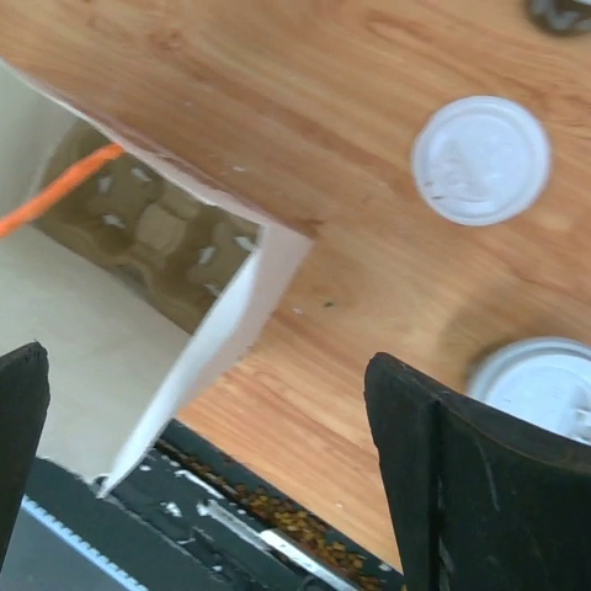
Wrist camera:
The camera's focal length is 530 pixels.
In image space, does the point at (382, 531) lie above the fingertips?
No.

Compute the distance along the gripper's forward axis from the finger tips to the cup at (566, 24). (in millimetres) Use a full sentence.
Looking down the gripper's axis, the fingertips are behind the cup at (566, 24) by 275 mm.

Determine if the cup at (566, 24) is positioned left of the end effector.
No.

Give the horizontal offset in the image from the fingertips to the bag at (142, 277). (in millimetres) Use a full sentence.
The TCP must translate sideways to align with the bag at (142, 277), by 61 mm to the left.

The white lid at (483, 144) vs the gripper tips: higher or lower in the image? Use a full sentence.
The white lid at (483, 144) is higher in the image.

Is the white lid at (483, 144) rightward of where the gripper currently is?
Yes.

